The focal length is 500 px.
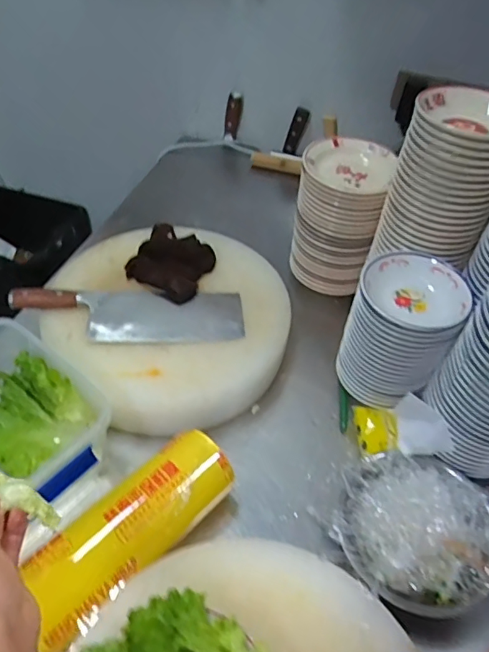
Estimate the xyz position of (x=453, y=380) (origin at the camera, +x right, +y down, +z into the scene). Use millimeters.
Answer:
(235, 62, 565)

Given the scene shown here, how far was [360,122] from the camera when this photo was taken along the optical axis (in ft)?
3.716

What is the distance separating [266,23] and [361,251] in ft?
1.377

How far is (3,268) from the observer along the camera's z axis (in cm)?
131.4

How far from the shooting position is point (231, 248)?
32.62 inches

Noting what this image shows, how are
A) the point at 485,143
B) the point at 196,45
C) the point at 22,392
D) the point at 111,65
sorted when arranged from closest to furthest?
the point at 485,143
the point at 22,392
the point at 196,45
the point at 111,65

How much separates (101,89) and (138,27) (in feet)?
0.739

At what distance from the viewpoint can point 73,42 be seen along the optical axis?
109.1 cm

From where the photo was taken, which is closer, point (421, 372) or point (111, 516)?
point (111, 516)

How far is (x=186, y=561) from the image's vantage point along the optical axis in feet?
1.690

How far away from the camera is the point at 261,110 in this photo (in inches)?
43.58

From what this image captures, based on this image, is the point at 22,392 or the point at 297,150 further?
the point at 297,150

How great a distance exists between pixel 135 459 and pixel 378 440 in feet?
1.058

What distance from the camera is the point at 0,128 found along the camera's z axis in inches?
52.71

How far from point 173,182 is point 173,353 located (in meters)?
0.639

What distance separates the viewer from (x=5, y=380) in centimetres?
67.2

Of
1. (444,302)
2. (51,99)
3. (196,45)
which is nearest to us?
(444,302)

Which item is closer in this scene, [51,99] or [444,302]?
[444,302]

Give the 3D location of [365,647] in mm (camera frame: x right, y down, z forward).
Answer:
(114, 302, 469)

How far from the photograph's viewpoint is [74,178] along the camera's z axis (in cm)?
143.3

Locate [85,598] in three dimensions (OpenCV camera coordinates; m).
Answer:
(-0.155, 0.266, 0.487)

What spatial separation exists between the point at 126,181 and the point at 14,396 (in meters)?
0.884

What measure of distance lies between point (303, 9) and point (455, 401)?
0.588m
